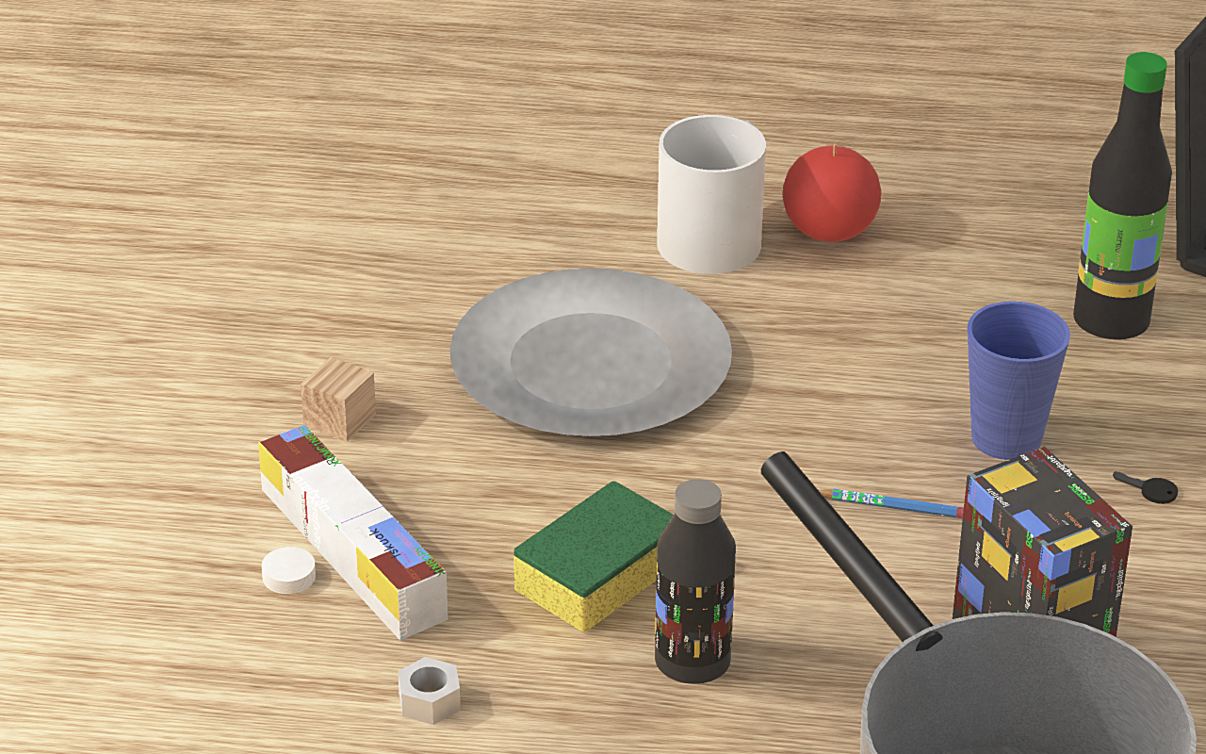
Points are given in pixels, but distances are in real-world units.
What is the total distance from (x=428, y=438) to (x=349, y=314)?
17.2 cm

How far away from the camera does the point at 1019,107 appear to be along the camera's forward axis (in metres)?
2.54

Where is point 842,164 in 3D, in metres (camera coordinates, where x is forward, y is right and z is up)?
(2.329, 0.191, 0.169)

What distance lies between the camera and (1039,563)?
184.5 cm

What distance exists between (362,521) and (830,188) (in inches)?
20.73

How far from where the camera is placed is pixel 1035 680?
1862 millimetres

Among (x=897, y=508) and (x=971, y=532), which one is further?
(x=897, y=508)

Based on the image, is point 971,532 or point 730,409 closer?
point 971,532

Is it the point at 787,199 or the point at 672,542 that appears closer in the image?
the point at 672,542

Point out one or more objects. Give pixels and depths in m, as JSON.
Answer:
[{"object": "pencil", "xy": [893, 502], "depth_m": 2.093}]

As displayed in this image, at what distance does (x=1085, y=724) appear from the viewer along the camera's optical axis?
1.86 meters

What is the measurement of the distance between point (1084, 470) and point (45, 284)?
0.83m

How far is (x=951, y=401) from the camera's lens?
2199mm

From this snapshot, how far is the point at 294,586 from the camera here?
201.6cm

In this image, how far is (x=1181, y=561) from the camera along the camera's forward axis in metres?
2.05

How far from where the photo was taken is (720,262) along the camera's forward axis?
2325mm

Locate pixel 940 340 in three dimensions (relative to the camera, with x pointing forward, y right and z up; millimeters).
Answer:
(2261, 262, 28)

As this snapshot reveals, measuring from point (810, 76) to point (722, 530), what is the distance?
30.69 inches
